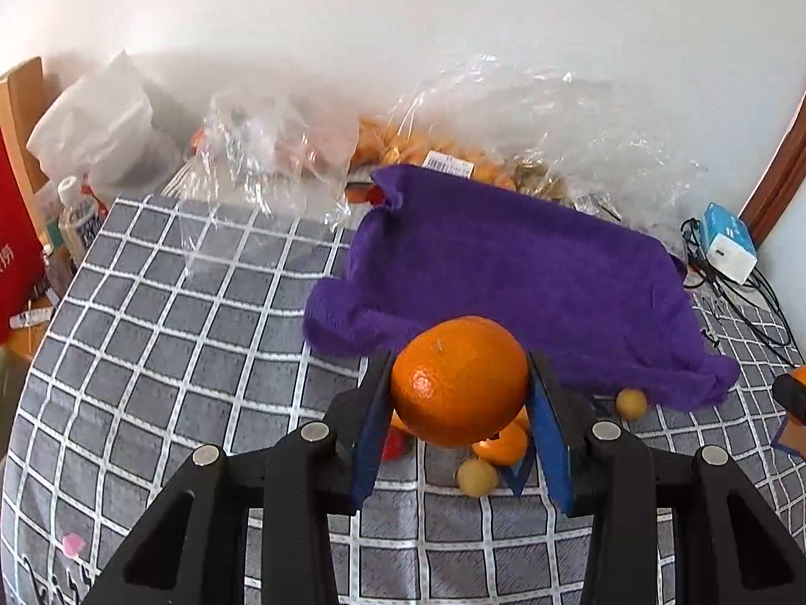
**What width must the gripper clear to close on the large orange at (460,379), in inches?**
1.6 in.

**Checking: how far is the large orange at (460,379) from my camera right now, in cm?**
9.6 cm.

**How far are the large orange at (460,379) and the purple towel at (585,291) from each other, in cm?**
29.8 cm.

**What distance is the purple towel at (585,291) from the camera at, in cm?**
36.5 cm.

